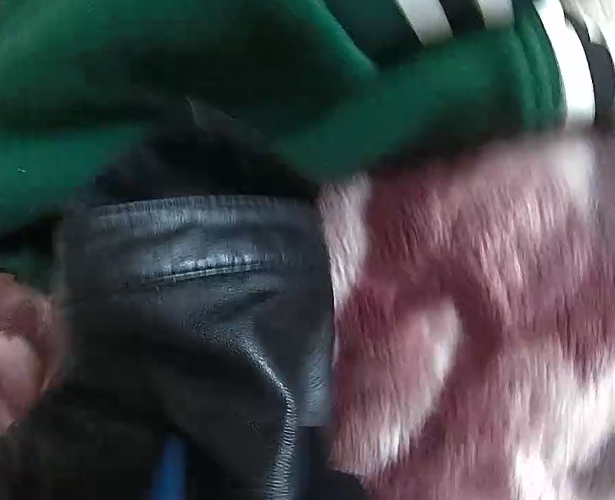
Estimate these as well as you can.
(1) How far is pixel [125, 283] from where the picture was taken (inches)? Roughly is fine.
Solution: Somewhere near 4 in.
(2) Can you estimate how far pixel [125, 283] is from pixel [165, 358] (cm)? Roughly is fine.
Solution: 2 cm
